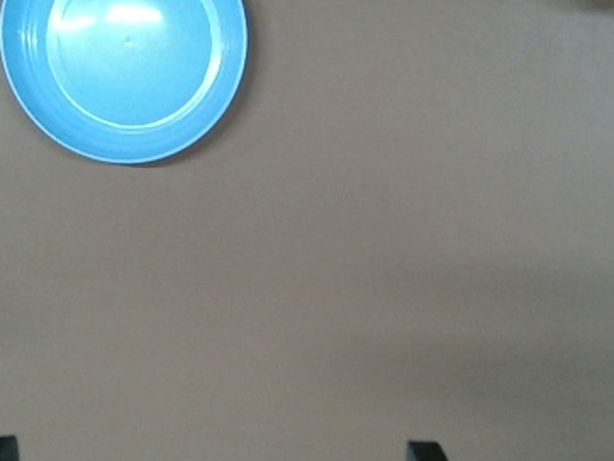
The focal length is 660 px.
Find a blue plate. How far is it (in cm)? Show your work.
Location: (124, 19)
Edges: (0, 35), (246, 35)
Size in pixels = 246 − 0 = 246 px
True size ≈ 19.7 cm
Depth = focal length × true size ÷ size in pixels = 660 × 19.7 ÷ 246 = 52.9 cm
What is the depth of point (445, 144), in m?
0.547
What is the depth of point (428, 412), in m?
0.586
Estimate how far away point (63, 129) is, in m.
0.541
